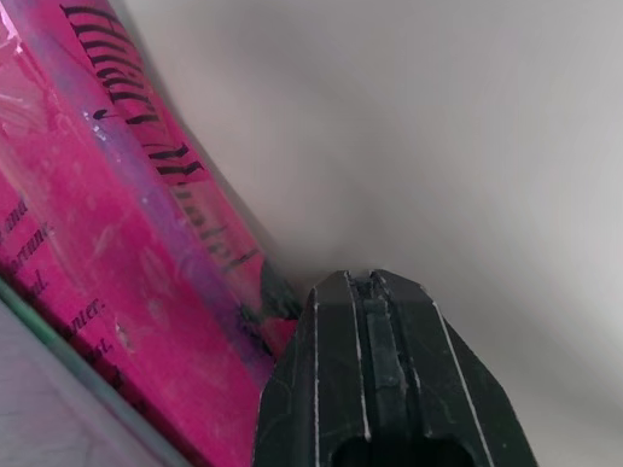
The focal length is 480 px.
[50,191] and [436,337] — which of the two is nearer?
[436,337]

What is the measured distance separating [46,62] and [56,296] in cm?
5.0

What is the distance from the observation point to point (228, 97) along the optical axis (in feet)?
0.326

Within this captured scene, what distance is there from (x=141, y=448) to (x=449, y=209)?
0.080 m

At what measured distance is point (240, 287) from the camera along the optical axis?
0.289 ft

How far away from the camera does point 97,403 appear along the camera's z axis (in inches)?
4.10

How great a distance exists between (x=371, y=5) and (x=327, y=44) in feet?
0.034

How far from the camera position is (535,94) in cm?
8.1

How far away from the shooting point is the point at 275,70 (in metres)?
0.094

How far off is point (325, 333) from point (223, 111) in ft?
0.181

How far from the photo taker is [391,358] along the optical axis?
6.6 cm

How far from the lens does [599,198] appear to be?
8.2 cm

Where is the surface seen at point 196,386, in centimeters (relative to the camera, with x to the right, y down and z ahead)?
(-2.3, 3.0, 9.3)

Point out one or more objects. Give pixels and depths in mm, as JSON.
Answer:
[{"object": "magenta-pink book", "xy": [114, 240], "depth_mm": 93}]

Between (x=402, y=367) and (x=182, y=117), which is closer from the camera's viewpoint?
(x=402, y=367)

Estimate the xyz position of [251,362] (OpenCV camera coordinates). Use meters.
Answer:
(-0.011, 0.023, 0.086)

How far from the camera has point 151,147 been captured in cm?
9.0
